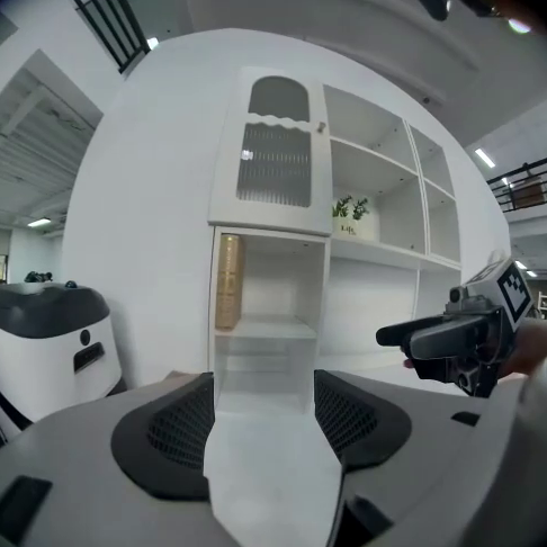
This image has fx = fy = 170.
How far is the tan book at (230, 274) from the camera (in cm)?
40.0
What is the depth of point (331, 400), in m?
0.072
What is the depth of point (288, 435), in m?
0.349
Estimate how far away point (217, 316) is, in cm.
38.2
